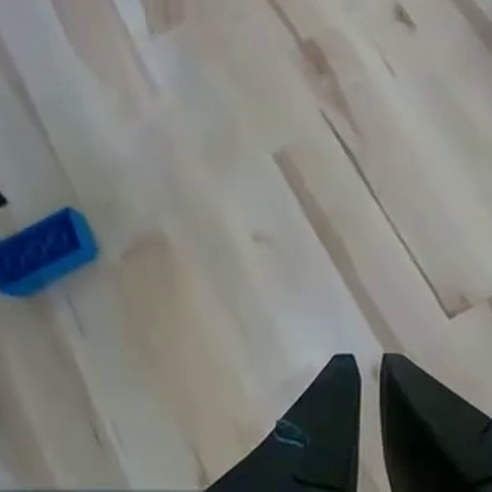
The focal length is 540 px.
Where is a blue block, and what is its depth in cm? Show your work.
Location: (50, 250)
Opposite edges: (28, 228), (54, 280)
Size in the image = √((54 − 28)² + (280 − 228)²) = 58 px
True size ≈ 3.8 cm
Depth = focal length × true size / size in the image = 540 × 3.8 / 58 = 35.4 cm
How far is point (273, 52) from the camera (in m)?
0.377
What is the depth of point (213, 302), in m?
0.347
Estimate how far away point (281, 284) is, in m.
0.344
